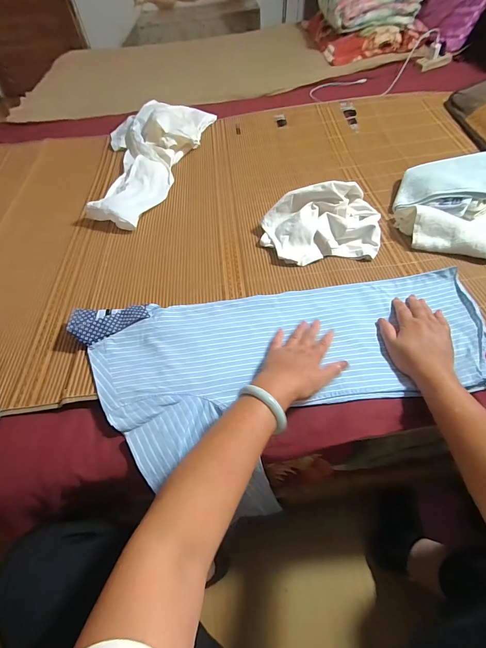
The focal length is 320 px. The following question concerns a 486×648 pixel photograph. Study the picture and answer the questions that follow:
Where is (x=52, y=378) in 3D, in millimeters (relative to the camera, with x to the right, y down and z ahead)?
(-315, 90, 532)

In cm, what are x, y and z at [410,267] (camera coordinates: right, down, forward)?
(34.3, -11.5, 65.6)

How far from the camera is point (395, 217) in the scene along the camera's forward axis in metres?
0.748

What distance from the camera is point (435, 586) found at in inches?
21.81

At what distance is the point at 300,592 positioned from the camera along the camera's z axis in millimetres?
684

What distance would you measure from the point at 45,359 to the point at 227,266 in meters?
0.380

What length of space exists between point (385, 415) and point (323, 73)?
4.919 feet

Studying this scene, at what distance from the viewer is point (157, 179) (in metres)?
0.885

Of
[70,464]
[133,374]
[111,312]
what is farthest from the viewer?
[111,312]

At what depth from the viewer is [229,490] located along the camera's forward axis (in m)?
0.332

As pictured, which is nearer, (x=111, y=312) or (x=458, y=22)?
(x=111, y=312)

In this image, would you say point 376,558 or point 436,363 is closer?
point 436,363

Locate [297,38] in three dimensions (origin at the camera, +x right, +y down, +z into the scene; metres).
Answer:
(0.273, -1.432, 1.610)

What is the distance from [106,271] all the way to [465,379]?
0.695 m

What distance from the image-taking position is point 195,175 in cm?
93.2

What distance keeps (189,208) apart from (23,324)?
0.463m

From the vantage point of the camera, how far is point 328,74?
1.356 meters

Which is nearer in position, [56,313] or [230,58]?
[56,313]

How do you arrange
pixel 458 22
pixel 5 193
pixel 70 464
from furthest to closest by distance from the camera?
pixel 458 22 > pixel 5 193 > pixel 70 464

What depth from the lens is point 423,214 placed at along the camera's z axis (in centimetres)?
66.6

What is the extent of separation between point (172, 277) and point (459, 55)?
5.166 feet

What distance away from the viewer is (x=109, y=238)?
763 mm

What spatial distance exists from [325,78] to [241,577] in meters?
1.729
